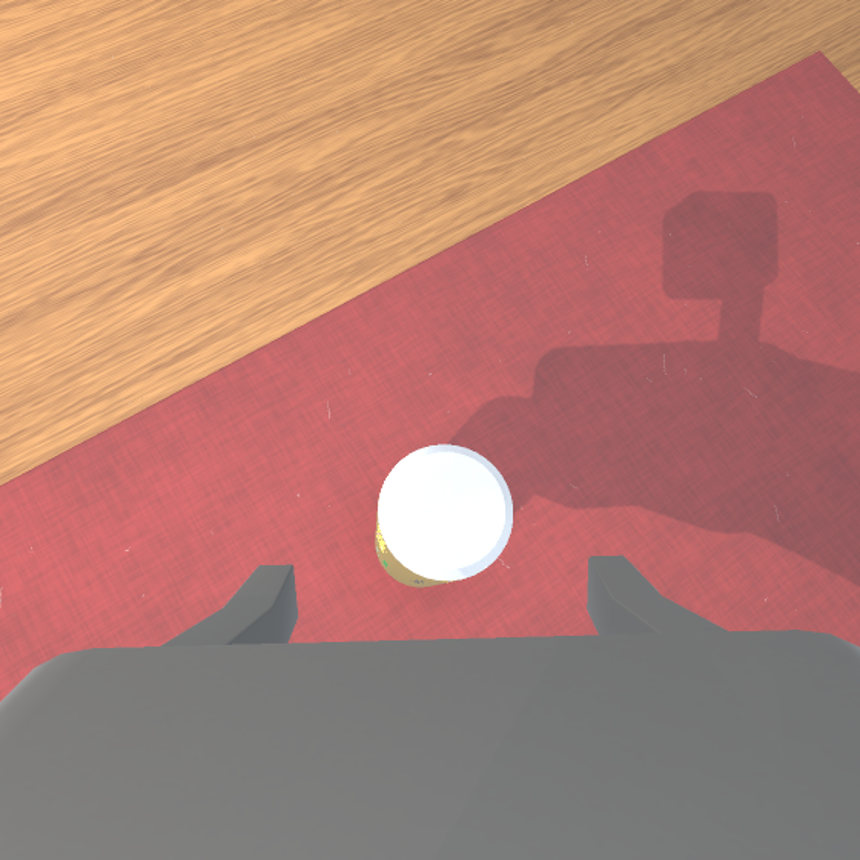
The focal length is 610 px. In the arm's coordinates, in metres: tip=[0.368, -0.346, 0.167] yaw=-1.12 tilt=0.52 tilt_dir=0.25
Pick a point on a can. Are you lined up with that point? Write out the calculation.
Can: at (441, 516)
Spot straight below the gripper: (396, 594)
Gap right in the picture ≈ 0.012 m
Gap up in the picture ≈ 0.027 m
Picture right, in the arm's axes = (cos(yaw), sin(yaw)) = (cos(-1.12), sin(-1.12)) = (0.436, -0.900)
Picture up, in the arm's axes = (-sin(yaw), cos(yaw)) = (0.900, 0.436)
Move = gap right × picture right + gap up × picture up = 0.012 × (0.436, -0.900) + 0.027 × (0.900, 0.436) = (0.030, 0.001) m
Goal = tip + move = (0.368, -0.346) + (0.030, 0.001) = (0.398, -0.345) m
Distance to move = √(0.030² + 0.001²) = 0.030 m
Lined up (within 0.02 m)? 0.030 ≥ 0.02, so no
